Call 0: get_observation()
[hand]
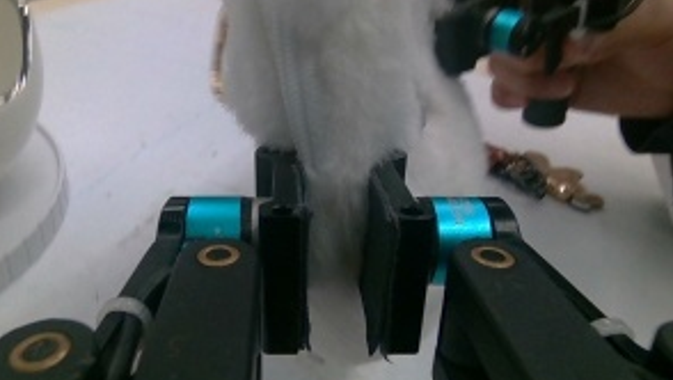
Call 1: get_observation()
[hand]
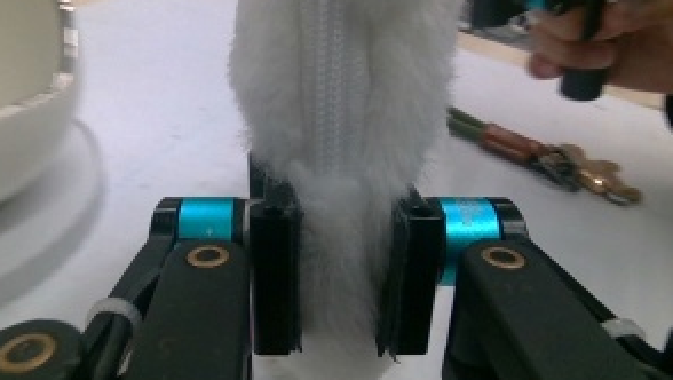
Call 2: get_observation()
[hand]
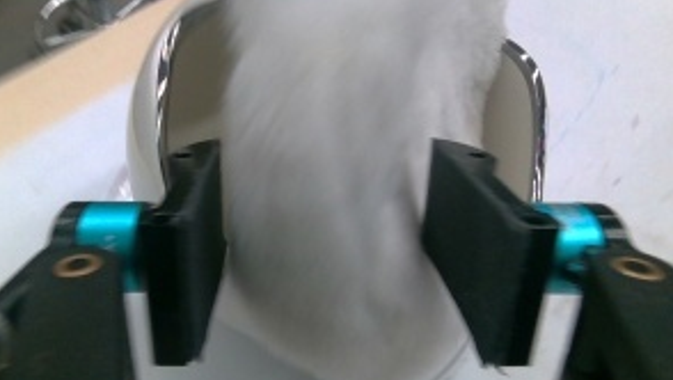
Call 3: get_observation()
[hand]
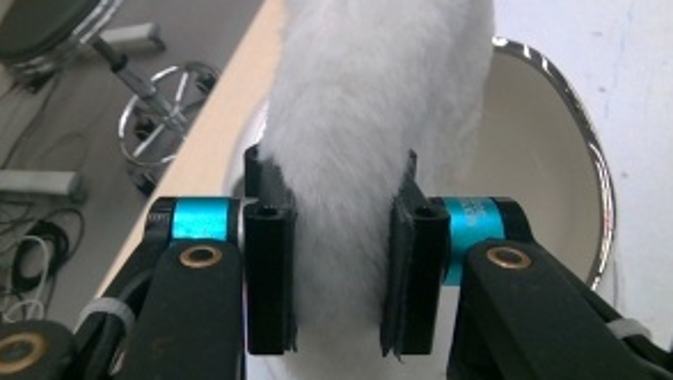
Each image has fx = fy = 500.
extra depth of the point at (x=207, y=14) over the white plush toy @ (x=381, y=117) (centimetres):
149.3
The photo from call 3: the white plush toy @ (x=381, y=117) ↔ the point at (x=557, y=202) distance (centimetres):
11.7
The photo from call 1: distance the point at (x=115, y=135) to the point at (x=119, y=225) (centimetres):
7.8
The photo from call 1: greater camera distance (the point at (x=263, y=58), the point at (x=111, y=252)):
point at (x=111, y=252)
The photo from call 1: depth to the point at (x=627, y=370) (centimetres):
5.5
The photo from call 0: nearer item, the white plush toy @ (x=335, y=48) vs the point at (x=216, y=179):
white plush toy @ (x=335, y=48)
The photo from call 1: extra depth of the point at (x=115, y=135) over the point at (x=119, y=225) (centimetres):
5.4
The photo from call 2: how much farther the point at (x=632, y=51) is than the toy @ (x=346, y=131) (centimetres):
23.2
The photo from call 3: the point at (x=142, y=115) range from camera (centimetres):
135.0
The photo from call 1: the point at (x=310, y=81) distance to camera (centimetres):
7.7
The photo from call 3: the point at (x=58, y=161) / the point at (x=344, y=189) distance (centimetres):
166.2
